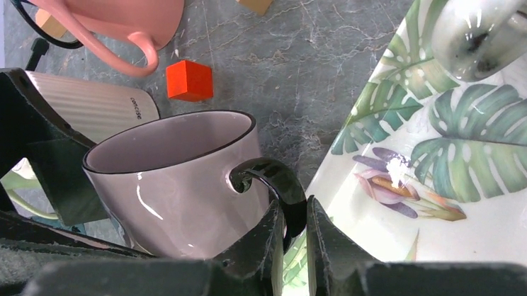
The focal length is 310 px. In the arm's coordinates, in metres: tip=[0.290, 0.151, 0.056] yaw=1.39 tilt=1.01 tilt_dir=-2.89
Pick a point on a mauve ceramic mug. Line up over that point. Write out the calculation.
Mauve ceramic mug: at (171, 170)
Going straight down, the gripper lands at: (334, 198)
Error right in the picture ≈ -0.037 m
Error up in the picture ≈ 0.017 m
Picture right, in the arm's axes = (cos(yaw), sin(yaw)) = (cos(1.39), sin(1.39)) = (0.180, 0.984)
Picture up, in the arm's axes = (-sin(yaw), cos(yaw)) = (-0.984, 0.180)
Move = error right · picture right + error up · picture up = -0.037 · (0.180, 0.984) + 0.017 · (-0.984, 0.180) = (-0.023, -0.033) m
Goal = tip + move = (0.290, 0.151) + (-0.023, -0.033) = (0.267, 0.118) m
Length of the move = √((-0.023)² + (-0.033)²) = 0.040 m
Lined up before moving (within 0.02 m)? 0.040 ≥ 0.02, so no
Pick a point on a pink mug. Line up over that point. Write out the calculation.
Pink mug: at (138, 21)
Going straight down, the gripper lands at: (334, 198)
Error right in the picture ≈ -0.164 m
Error up in the picture ≈ 0.137 m
Picture right, in the arm's axes = (cos(yaw), sin(yaw)) = (cos(1.39), sin(1.39)) = (0.180, 0.984)
Picture up, in the arm's axes = (-sin(yaw), cos(yaw)) = (-0.984, 0.180)
Move = error right · picture right + error up · picture up = -0.164 · (0.180, 0.984) + 0.137 · (-0.984, 0.180) = (-0.164, -0.137) m
Goal = tip + move = (0.290, 0.151) + (-0.164, -0.137) = (0.126, 0.014) m
Length of the move = √((-0.164)² + (-0.137)²) = 0.214 m
Lined up before moving (within 0.02 m)? 0.214 ≥ 0.02, so no
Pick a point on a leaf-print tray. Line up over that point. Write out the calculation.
Leaf-print tray: at (457, 180)
Going straight down, the gripper lands at: (334, 198)
Error right in the picture ≈ 0.067 m
Error up in the picture ≈ 0.012 m
Picture right, in the arm's axes = (cos(yaw), sin(yaw)) = (cos(1.39), sin(1.39)) = (0.180, 0.984)
Picture up, in the arm's axes = (-sin(yaw), cos(yaw)) = (-0.984, 0.180)
Move = error right · picture right + error up · picture up = 0.067 · (0.180, 0.984) + 0.012 · (-0.984, 0.180) = (0.000, 0.068) m
Goal = tip + move = (0.290, 0.151) + (0.000, 0.068) = (0.290, 0.219) m
Length of the move = √(0.000² + 0.068²) = 0.068 m
Lined up before moving (within 0.02 m)? 0.068 ≥ 0.02, so no
